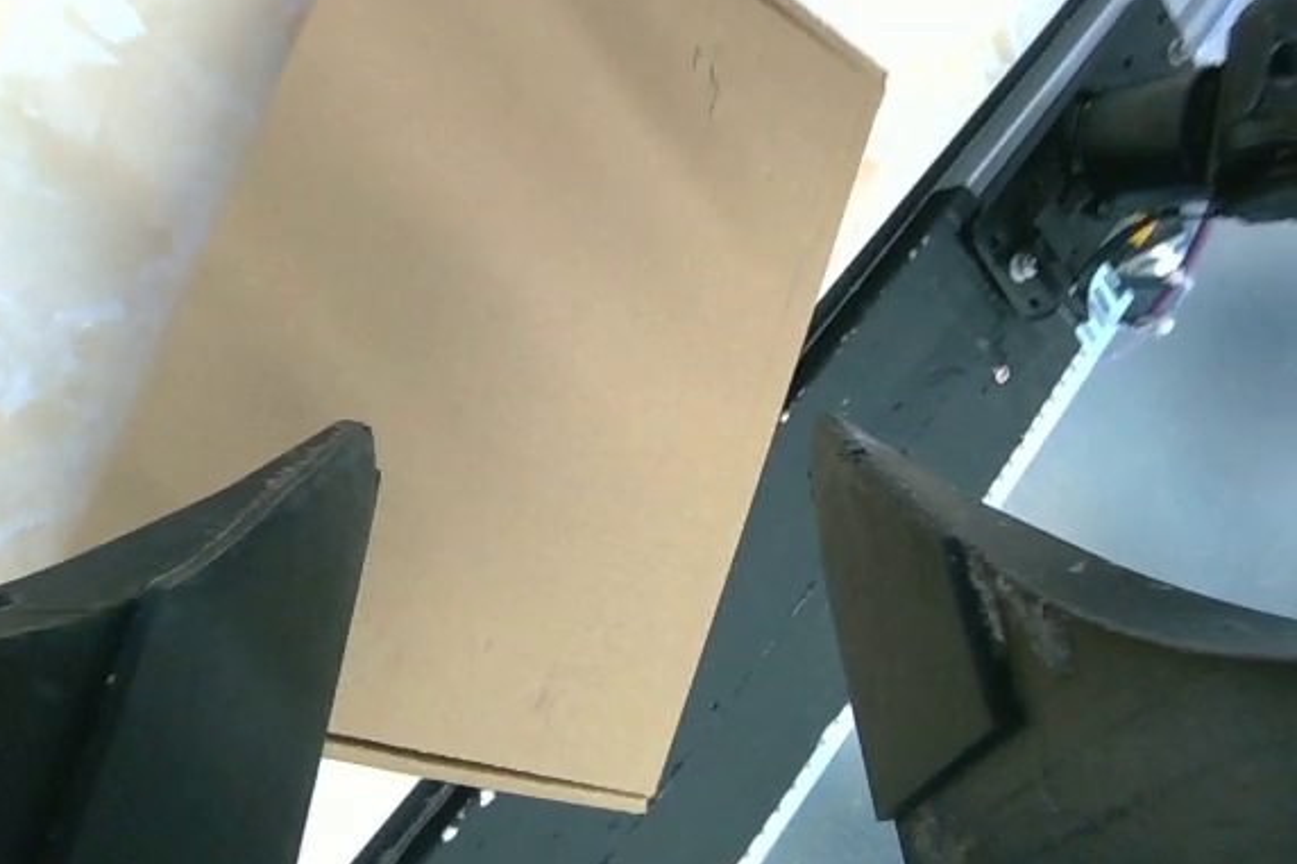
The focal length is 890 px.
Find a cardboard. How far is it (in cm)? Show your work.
Location: (529, 230)
Endpoints: (233, 194), (773, 424)
Apparent size = √((773 − 233)² + (424 − 194)²) = 587 px
True size ≈ 18.0 cm
Distance = focal length × true size ÷ apparent size = 890 × 18.0 ÷ 587 = 27.3 cm
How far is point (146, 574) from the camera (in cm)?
8.3
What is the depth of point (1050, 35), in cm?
45.1
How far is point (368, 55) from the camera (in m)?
0.234
